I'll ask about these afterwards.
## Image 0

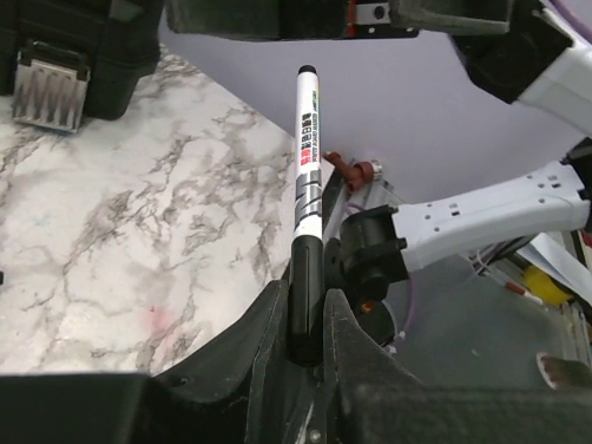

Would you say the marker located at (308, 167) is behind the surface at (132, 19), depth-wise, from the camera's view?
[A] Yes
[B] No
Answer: [B]
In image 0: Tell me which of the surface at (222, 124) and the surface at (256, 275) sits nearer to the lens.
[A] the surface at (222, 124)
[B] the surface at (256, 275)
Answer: [B]
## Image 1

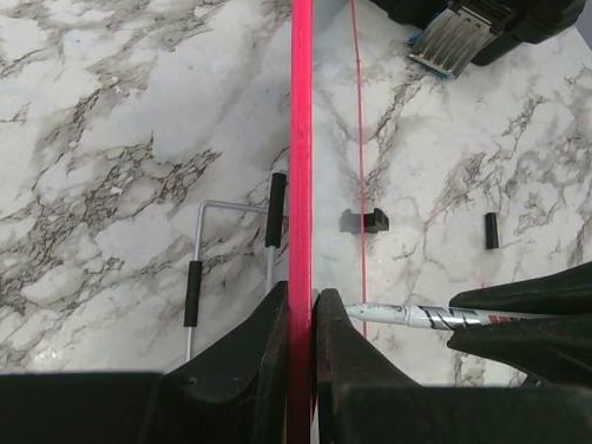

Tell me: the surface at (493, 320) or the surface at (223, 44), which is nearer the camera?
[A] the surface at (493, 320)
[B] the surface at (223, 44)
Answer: [A]
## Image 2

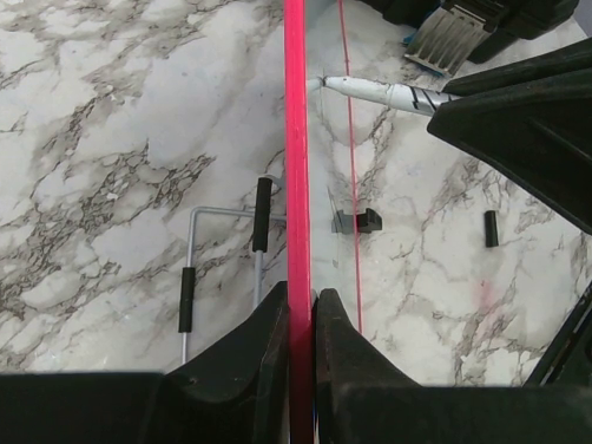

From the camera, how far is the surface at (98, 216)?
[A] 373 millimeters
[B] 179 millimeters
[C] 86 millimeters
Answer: [A]
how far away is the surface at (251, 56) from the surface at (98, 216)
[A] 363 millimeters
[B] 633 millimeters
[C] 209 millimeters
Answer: [C]
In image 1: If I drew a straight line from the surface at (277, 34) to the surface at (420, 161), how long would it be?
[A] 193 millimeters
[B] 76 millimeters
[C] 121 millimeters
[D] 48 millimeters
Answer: [A]
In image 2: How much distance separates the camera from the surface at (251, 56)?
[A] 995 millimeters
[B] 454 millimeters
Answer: [B]
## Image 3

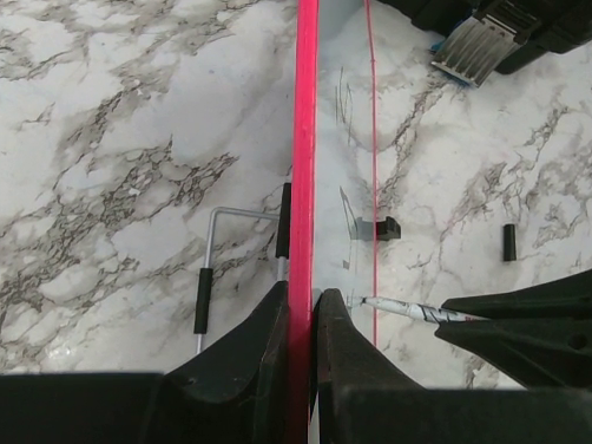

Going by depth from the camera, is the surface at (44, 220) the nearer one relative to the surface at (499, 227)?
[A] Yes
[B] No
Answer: [A]
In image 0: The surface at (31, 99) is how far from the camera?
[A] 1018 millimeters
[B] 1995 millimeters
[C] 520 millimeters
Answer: [C]
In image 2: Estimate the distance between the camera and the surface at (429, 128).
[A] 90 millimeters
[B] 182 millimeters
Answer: [B]
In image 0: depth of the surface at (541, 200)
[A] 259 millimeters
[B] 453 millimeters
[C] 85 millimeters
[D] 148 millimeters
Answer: [B]
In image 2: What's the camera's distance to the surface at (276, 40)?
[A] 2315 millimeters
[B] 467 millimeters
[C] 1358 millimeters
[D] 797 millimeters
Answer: [B]
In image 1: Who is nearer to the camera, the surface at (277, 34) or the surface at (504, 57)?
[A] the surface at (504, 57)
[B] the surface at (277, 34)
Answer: [B]
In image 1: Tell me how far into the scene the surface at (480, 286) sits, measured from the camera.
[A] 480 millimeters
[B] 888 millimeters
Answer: [A]
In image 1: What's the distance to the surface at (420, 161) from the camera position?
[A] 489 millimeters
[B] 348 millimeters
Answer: [A]
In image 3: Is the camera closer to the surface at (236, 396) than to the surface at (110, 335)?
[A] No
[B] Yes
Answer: [B]
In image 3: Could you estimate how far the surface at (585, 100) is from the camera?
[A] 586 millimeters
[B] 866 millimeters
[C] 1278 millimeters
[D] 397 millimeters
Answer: [A]
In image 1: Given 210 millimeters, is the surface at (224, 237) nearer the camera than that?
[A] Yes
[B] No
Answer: [B]
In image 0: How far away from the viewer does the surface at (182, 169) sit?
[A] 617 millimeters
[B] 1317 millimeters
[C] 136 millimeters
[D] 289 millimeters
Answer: [A]
